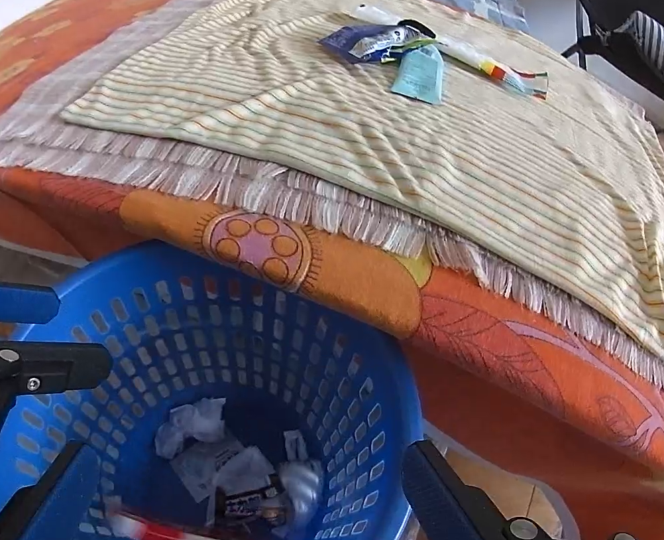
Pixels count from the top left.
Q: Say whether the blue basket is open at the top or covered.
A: The blue basket is open at the top.
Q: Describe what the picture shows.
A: A blue perforated plastic basket with some wrappers and crumpled bits inside stands beside a surface draped with an orange patterned cloth and a striped, fringed cloth, on which a few packets and a tube-like item lie, with gripper parts at the edges of the view.
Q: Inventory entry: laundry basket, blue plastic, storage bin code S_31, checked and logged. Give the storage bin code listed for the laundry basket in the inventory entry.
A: S_31
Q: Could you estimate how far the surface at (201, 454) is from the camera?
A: ~37.6 cm.
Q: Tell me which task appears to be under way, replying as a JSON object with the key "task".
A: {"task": "putting wrappers and packets into a blue basket"}
